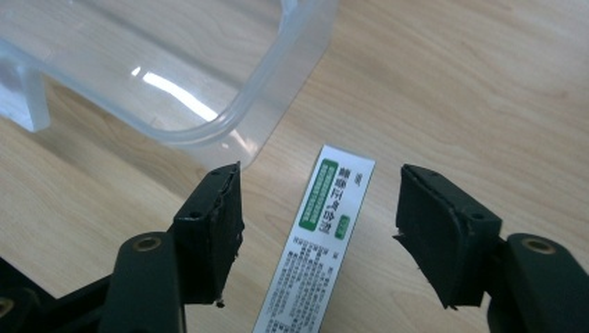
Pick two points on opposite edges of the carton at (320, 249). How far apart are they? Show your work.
Real size ~ 2.7 cm
Opposite edges: (288, 237), (343, 258)
Apparent size = sqrt((343 - 288)**2 + (258 - 237)**2) = 59 px
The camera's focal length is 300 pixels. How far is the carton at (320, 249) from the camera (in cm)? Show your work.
Depth = focal length * real size / apparent size = 300 * 2.7 / 59 = 13.7 cm
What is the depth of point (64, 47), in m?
0.28
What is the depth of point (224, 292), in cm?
22.4
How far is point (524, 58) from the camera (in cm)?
27.2
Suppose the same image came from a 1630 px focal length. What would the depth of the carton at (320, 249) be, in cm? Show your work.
Depth = focal length * real size / apparent size = 1630 * 2.7 / 59 = 74.6 cm
